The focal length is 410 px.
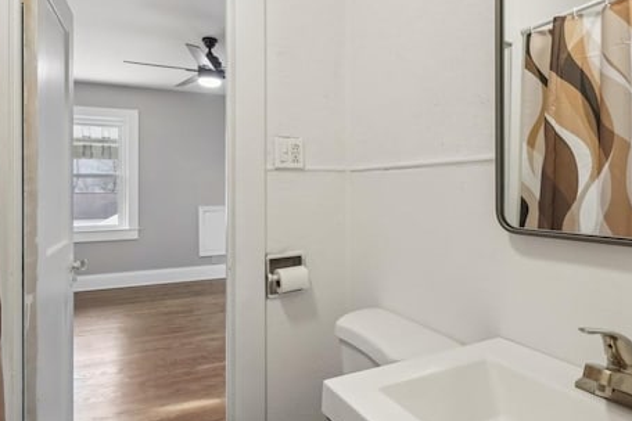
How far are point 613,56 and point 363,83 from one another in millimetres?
798

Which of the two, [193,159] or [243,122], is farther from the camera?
[193,159]

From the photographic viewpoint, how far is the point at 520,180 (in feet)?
2.84

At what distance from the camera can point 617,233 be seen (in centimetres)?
69

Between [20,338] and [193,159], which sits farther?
[193,159]

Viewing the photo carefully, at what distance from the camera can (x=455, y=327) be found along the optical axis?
3.46 ft

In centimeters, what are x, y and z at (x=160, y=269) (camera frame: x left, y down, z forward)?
(188, 70, 509)

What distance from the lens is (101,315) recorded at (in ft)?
12.9

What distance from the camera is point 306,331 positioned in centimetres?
145

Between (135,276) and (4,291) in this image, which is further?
(135,276)

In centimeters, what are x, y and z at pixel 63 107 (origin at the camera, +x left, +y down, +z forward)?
(95, -39, 156)

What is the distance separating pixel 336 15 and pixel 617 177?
1.09 meters

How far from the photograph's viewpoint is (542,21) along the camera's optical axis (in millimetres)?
806

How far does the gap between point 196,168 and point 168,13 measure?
2.60 metres

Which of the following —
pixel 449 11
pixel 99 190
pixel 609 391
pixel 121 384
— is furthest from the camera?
pixel 99 190

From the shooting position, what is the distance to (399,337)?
43.4 inches

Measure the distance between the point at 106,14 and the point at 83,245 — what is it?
9.20 feet

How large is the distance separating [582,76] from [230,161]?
3.15 ft

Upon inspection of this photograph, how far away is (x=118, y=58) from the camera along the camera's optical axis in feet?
12.3

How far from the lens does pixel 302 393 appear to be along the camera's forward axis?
144cm

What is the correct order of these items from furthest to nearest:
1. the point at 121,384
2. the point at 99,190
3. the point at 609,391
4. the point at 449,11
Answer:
the point at 99,190 > the point at 121,384 > the point at 449,11 > the point at 609,391

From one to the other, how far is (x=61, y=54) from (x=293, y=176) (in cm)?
101

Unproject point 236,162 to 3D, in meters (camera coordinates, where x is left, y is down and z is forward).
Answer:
(0.25, -0.15, 1.29)
